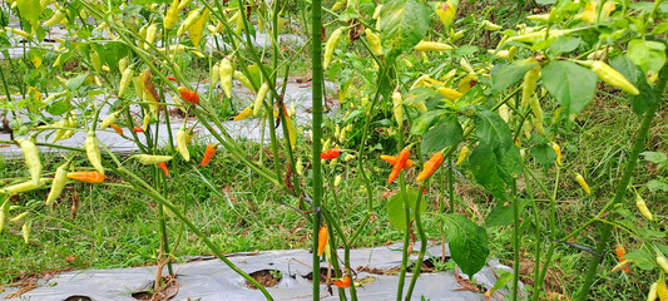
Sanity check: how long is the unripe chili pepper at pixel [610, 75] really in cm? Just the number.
4.7

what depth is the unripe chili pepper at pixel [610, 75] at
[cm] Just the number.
45.0

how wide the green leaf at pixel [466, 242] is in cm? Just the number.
4.2

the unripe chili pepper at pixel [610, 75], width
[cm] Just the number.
1.1

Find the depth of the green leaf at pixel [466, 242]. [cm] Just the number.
68.5

